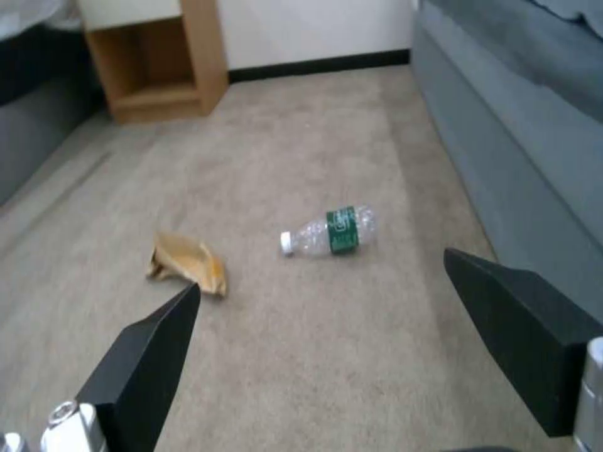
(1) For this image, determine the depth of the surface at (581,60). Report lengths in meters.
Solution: Roughly 0.291 meters
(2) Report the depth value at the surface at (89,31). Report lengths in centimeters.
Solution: Roughly 106.7 centimeters
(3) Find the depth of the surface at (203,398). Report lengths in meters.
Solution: Roughly 0.425 meters
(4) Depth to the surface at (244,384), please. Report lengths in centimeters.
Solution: Roughly 43.3 centimeters
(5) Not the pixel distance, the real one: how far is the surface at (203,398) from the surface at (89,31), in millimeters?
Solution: Roughly 1115 millimeters
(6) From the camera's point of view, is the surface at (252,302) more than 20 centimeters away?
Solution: Yes
